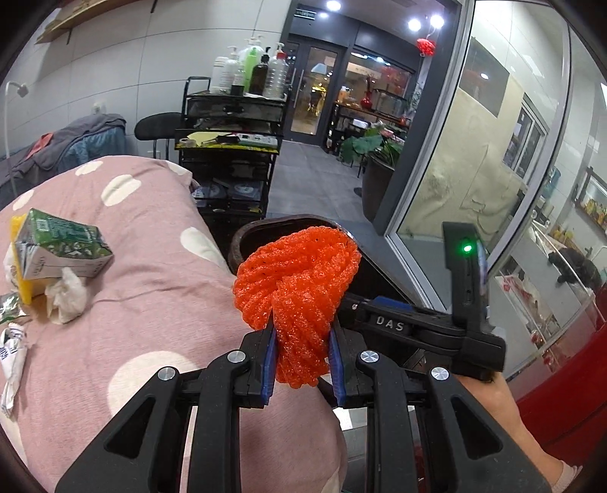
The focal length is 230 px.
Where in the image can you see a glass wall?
[474,152]

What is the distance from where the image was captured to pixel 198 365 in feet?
0.400

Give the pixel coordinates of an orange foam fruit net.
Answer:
(300, 281)

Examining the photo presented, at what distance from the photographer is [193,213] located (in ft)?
0.932

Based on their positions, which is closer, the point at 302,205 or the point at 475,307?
the point at 475,307

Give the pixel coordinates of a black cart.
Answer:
[228,152]

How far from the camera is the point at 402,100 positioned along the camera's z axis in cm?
352.0

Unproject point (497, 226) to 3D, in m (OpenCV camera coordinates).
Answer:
(2.112, -0.307, 1.886)

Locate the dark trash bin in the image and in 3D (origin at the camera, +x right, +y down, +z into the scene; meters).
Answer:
(258,231), at (-0.072, -0.036, 0.361)

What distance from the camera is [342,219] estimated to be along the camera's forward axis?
6.830ft

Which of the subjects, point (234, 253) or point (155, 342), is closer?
point (155, 342)

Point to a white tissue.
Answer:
(66, 294)

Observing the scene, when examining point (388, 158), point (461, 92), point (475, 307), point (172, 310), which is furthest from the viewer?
point (388, 158)

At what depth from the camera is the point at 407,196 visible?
147.9 cm

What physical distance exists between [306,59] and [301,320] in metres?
4.531

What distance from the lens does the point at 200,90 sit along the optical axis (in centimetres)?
87.6

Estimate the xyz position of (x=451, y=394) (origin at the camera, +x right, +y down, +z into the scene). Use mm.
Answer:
(45, 43, 51)

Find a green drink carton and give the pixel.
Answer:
(61, 243)

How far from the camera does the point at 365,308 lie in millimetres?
157

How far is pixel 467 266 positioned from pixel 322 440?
0.557ft

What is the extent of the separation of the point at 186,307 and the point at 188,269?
0.041m

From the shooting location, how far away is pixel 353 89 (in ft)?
11.336

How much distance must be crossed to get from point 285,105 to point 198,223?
22.76 inches
